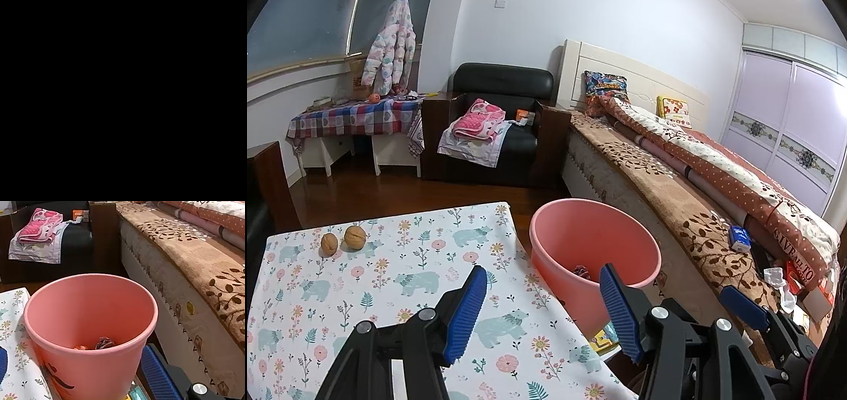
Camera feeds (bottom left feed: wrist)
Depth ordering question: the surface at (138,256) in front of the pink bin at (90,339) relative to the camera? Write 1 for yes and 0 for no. 0
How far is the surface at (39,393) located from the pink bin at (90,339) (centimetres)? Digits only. 26.7
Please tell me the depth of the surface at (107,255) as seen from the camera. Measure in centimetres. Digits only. 143.4
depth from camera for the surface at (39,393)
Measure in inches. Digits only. 8.6
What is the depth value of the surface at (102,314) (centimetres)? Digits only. 46.3
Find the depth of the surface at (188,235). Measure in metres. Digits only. 0.771
